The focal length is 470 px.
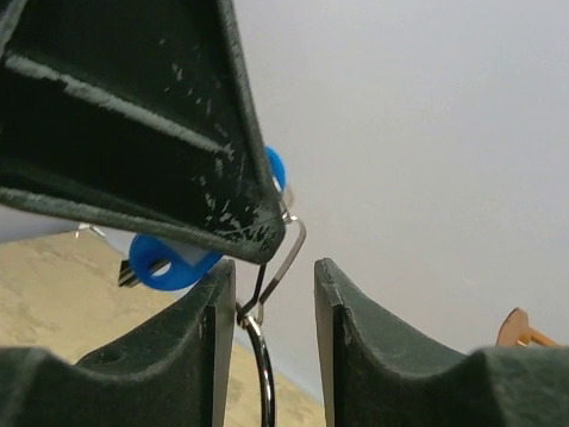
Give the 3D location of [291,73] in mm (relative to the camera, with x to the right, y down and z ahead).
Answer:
(10, -222, 741)

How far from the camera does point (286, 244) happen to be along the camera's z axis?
0.773 meters

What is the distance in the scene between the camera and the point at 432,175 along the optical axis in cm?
67.1

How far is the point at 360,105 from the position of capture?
703 millimetres

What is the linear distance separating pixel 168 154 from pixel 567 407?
85 mm

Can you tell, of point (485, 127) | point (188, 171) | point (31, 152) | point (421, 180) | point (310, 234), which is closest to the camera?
point (31, 152)

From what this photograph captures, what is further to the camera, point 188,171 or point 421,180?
point 421,180

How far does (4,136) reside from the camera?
7.9 cm

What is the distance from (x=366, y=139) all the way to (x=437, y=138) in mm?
103

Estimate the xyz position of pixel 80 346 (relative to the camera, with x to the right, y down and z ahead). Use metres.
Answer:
(-0.273, 0.178, 0.616)

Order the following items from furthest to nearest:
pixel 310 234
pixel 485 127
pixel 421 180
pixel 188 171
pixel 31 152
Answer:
pixel 310 234, pixel 421 180, pixel 485 127, pixel 188 171, pixel 31 152

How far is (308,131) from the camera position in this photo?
0.740 metres

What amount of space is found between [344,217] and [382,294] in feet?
0.433

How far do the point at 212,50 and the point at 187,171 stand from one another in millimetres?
27

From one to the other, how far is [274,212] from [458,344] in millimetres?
643

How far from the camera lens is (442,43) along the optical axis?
0.648 meters

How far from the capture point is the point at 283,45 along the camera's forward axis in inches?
29.18

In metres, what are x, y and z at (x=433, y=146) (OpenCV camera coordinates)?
(0.212, -0.095, 0.667)

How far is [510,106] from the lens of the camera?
62.2 centimetres

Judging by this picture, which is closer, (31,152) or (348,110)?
(31,152)

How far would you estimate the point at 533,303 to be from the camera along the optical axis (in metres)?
0.635

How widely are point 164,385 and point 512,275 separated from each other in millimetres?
673
